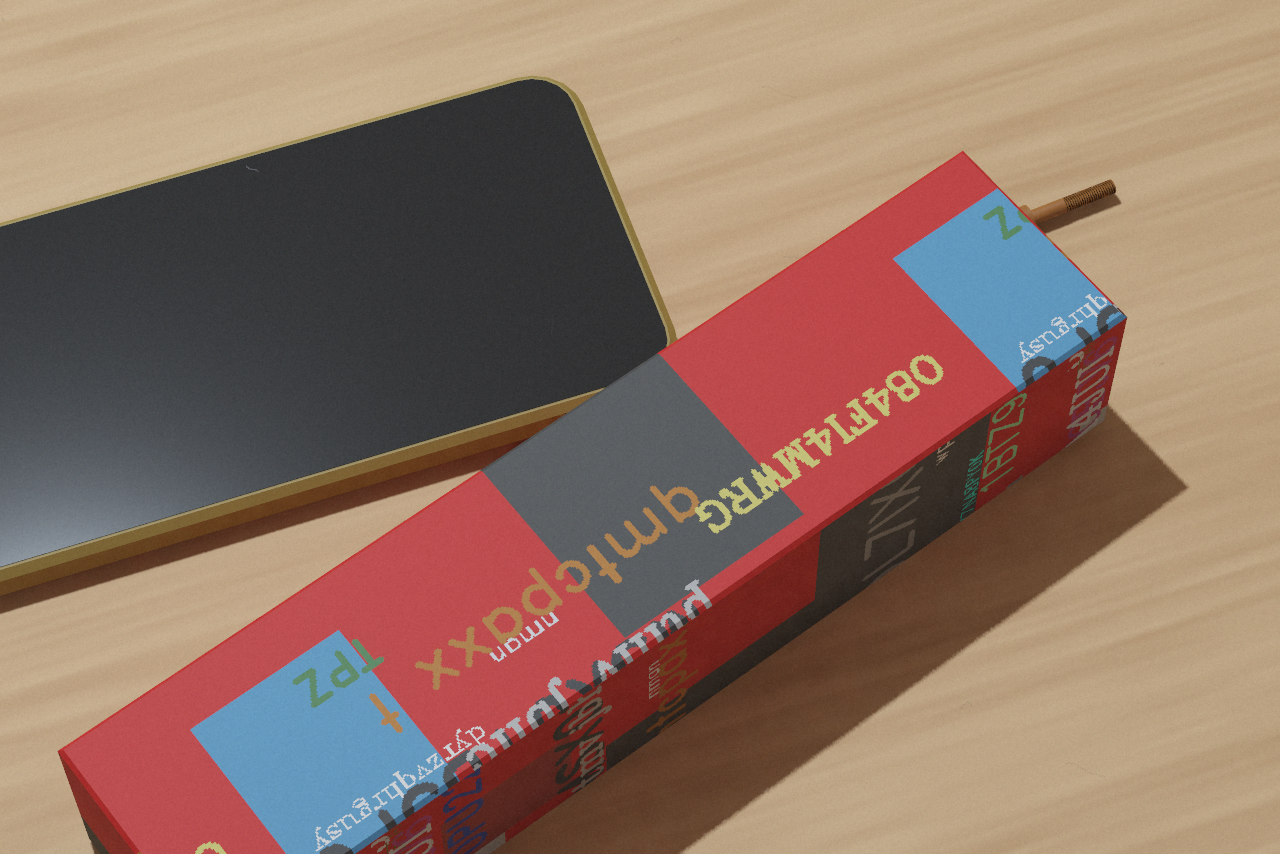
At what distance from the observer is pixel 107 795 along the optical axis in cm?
56.4

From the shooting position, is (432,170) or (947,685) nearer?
(947,685)

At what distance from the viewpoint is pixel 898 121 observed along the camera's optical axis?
0.677m

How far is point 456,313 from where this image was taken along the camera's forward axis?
645 mm

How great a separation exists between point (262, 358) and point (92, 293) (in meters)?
0.036

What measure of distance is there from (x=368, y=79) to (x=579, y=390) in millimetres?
88

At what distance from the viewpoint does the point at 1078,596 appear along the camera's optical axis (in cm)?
62.5

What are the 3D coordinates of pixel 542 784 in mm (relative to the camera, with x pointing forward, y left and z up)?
(591, 17, -61)

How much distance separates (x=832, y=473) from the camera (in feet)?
1.948

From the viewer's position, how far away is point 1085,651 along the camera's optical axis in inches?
24.37

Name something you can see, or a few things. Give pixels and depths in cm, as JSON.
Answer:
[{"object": "bolt", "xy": [1070, 202], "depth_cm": 66.2}]

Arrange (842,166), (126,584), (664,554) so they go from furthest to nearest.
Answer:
(842,166) > (126,584) > (664,554)

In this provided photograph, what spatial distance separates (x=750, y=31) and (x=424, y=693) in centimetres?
17.8

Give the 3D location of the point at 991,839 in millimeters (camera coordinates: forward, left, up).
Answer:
(601, -61, -72)

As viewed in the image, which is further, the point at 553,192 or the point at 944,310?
the point at 553,192

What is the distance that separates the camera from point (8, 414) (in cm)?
63.5

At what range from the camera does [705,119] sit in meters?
0.677
